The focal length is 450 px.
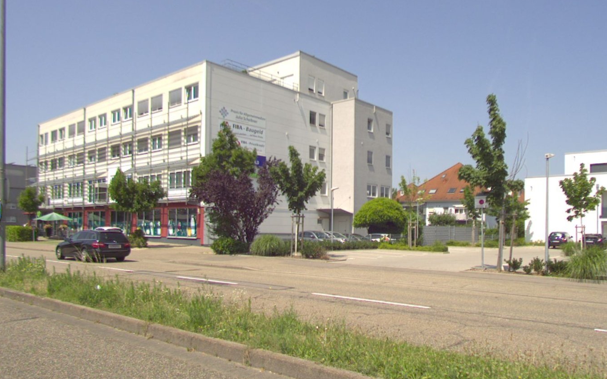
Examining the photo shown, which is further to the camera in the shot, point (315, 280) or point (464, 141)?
point (464, 141)

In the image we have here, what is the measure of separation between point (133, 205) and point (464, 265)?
23.8 m

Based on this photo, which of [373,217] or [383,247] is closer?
[383,247]

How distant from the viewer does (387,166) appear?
4978 cm

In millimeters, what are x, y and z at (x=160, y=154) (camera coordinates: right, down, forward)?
(-12315, -2932, 40421)

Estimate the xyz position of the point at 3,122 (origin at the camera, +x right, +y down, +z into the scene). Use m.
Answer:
(-7.91, -1.69, 12.66)

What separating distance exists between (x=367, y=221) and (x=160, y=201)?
55.8ft

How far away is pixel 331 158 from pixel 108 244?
29.6 meters

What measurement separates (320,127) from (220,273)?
34.0 m

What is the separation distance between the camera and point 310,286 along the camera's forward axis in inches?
485

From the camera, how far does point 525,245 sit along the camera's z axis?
42024 mm

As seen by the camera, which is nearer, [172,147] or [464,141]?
[464,141]

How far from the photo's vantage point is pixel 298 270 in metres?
17.3

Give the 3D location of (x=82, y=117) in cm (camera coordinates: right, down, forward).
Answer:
(-2435, -763, 5228)

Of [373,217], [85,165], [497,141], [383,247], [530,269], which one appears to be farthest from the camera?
[85,165]

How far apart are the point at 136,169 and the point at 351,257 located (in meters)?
26.3

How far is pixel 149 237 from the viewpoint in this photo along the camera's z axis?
135ft

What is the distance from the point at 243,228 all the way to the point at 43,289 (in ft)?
48.4

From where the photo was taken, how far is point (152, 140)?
4230 cm

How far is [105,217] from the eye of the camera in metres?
47.3

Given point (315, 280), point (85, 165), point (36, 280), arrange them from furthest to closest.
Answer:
point (85, 165), point (315, 280), point (36, 280)

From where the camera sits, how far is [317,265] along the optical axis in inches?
727

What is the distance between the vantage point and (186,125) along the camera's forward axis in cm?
3799
